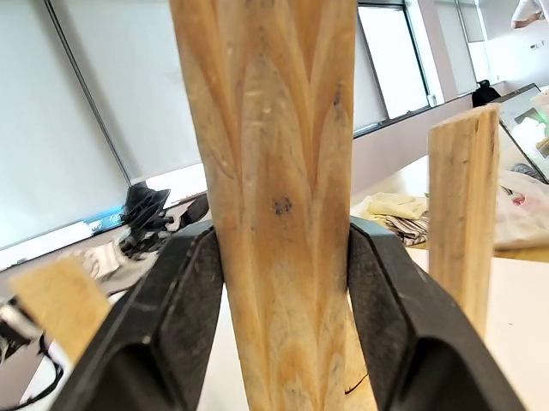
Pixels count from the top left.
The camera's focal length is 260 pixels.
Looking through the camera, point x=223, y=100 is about 2.7 inches away.
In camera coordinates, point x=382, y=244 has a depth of 2.7 inches.
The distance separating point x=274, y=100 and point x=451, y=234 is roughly 3.4 inches.
